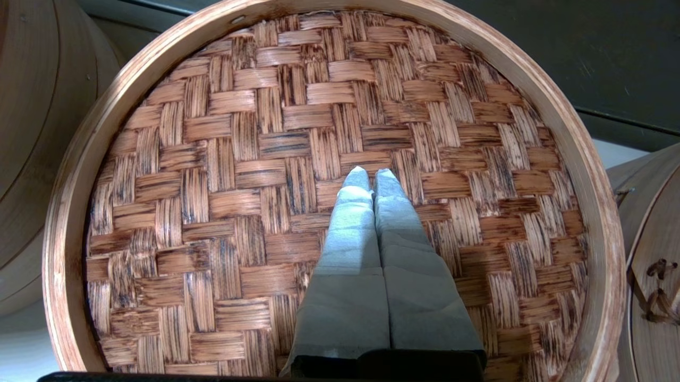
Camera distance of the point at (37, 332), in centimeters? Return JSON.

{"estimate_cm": 24.2}

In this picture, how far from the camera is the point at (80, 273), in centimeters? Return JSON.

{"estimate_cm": 16.5}

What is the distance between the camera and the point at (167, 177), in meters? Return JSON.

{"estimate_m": 0.170}

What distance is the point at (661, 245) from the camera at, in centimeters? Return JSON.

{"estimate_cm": 16.7}

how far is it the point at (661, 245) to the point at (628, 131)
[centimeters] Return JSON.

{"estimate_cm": 19.3}

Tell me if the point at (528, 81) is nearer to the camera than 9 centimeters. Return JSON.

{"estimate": false}

